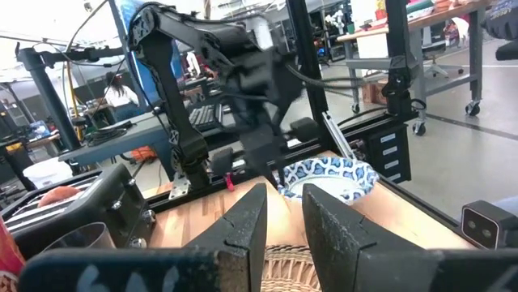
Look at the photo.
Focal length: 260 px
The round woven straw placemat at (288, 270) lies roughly 29.6 cm from the fingertips.
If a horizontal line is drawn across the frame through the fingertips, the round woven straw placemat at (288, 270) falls below it.
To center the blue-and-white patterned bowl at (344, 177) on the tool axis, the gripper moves 15.4 cm right and 17.7 cm down.
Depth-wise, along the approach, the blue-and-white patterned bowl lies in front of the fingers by 37.7 cm.
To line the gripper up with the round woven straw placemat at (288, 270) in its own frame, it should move 2.7 cm right and 22.7 cm down.
